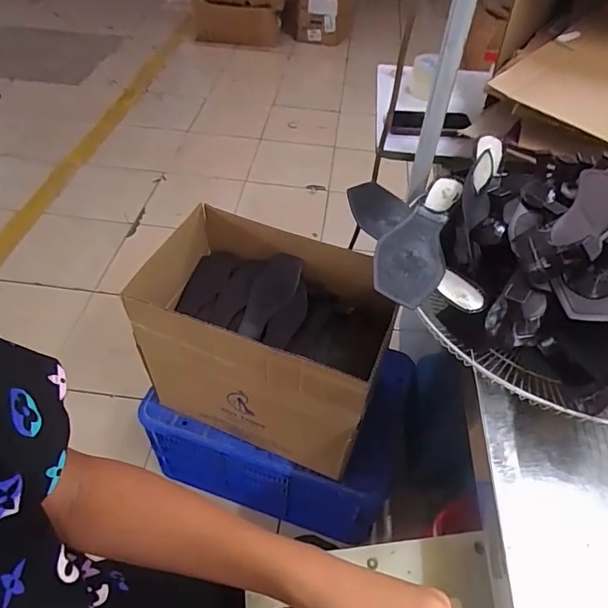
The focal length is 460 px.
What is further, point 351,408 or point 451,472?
point 451,472

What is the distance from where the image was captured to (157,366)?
938mm

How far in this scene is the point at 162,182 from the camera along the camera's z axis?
215.4cm

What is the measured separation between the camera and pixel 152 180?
2.161 meters

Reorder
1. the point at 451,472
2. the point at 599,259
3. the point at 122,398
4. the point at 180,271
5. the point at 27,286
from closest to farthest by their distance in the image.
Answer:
the point at 599,259, the point at 180,271, the point at 451,472, the point at 122,398, the point at 27,286

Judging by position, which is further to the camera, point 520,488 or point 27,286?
point 27,286

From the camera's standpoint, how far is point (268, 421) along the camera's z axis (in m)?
0.901

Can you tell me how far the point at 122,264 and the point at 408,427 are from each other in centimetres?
125.2

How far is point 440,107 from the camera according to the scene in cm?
73.4

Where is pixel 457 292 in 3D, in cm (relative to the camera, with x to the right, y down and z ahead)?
(17.8, -1.3, 53.4)

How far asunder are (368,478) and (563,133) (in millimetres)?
752

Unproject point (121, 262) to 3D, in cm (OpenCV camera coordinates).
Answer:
(-71.1, -16.1, 178.4)

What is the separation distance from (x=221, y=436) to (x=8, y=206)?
59.17 inches

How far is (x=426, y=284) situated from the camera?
524mm

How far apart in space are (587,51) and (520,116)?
12.9 centimetres

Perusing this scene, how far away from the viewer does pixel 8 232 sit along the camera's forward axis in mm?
1808

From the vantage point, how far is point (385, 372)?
3.778 feet

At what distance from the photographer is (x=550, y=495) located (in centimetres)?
45.7

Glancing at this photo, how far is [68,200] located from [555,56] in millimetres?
1881

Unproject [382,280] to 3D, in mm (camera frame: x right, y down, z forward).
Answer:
(90, -27, 525)

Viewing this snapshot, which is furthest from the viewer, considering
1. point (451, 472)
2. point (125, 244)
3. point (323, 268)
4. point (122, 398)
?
point (125, 244)

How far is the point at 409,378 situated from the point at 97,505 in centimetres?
87.6

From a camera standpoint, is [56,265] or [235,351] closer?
[235,351]
